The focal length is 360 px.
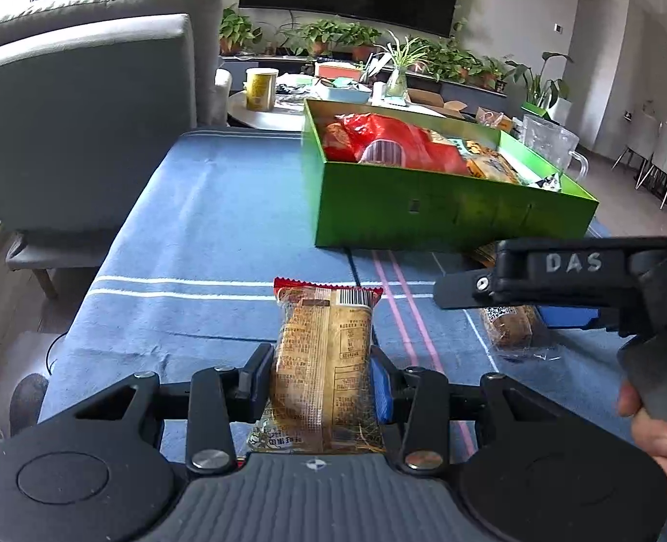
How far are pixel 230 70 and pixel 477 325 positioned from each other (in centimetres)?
231.9

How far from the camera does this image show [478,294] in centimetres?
14.4

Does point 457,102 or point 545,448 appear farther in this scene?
point 457,102

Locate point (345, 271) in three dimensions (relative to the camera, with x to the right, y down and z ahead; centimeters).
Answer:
(0.8, 0.0, 25.5)

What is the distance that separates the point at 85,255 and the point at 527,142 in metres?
0.895

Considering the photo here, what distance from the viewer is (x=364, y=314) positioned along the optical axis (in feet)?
0.487

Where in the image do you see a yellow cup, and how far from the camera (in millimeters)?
[261, 89], 881 millimeters

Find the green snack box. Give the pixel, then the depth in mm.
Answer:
(452, 201), 264 mm

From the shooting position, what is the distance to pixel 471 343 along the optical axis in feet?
0.706

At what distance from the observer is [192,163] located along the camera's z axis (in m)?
0.366

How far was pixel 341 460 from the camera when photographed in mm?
61

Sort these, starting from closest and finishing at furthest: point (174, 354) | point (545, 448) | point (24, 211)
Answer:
point (545, 448), point (174, 354), point (24, 211)

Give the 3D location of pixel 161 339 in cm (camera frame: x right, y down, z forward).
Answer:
(-9.4, 3.8, 18.2)

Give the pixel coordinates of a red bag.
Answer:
(394, 140)

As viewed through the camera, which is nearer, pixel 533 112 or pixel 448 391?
pixel 448 391

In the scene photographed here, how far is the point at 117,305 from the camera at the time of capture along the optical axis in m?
0.194

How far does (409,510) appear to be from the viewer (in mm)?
48

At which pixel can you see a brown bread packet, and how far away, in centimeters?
[324,356], 13.2 centimeters

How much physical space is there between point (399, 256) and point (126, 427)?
0.789ft

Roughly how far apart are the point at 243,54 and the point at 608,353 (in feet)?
8.035

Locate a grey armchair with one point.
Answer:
(69, 123)

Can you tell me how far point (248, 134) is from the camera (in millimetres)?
462
